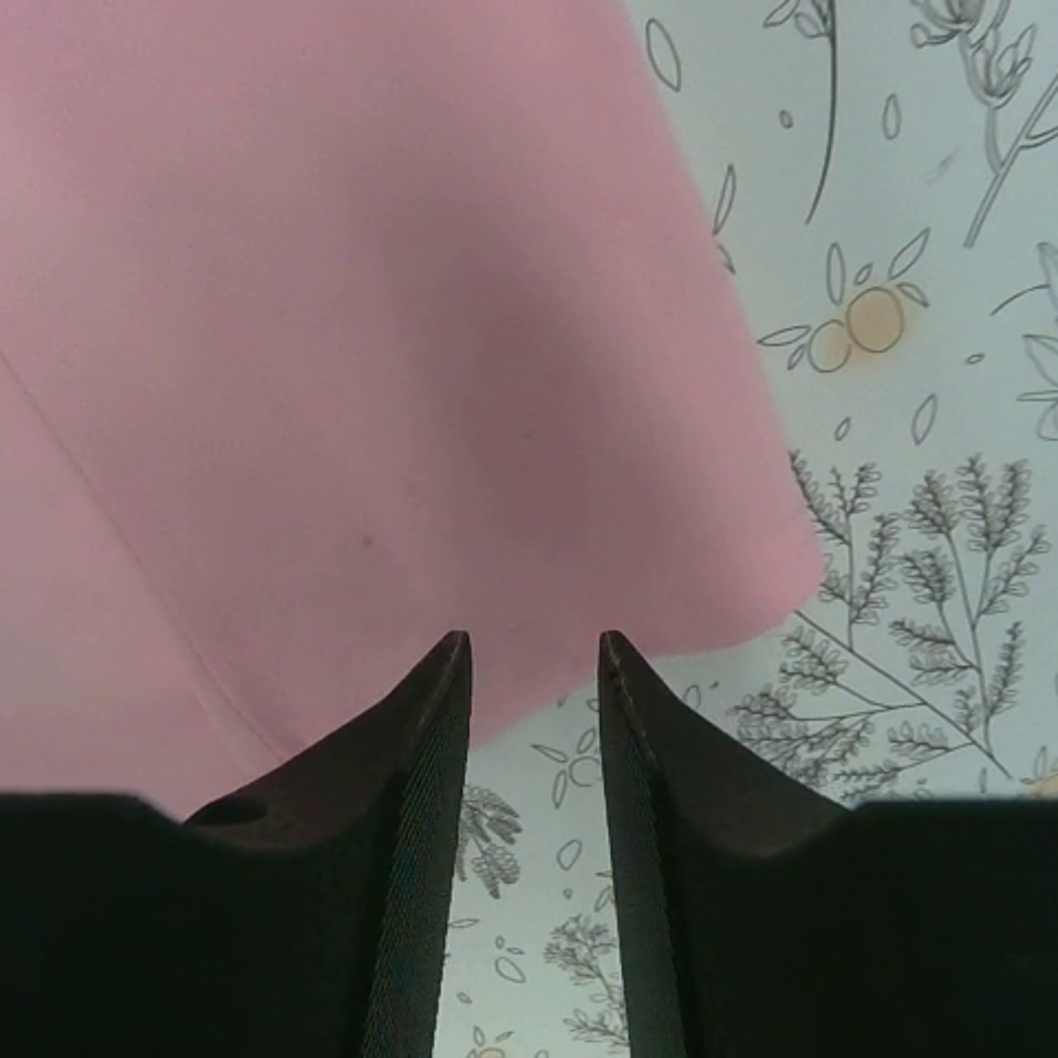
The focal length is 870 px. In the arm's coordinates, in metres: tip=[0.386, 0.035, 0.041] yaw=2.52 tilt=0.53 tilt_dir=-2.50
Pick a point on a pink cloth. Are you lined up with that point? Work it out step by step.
Pink cloth: pixel (287, 340)
Going straight down, the gripper lands at: (510, 582)
Offset right in the picture ≈ -0.039 m
Offset up in the picture ≈ 0.049 m
Picture right, in the arm's axes = (cos(yaw), sin(yaw)) = (cos(2.52), sin(2.52)) = (-0.813, 0.582)
Picture up, in the arm's axes = (-sin(yaw), cos(yaw)) = (-0.582, -0.813)
Move = offset right · picture right + offset up · picture up = -0.039 · (-0.813, 0.582) + 0.049 · (-0.582, -0.813) = (0.003, -0.063) m
New position = tip + move = (0.386, 0.035) + (0.003, -0.063) = (0.389, -0.028) m
Distance to move = √(0.003² + (-0.063)²) = 0.063 m
Lined up (within 0.02 m)? 0.063 ≥ 0.02, so no
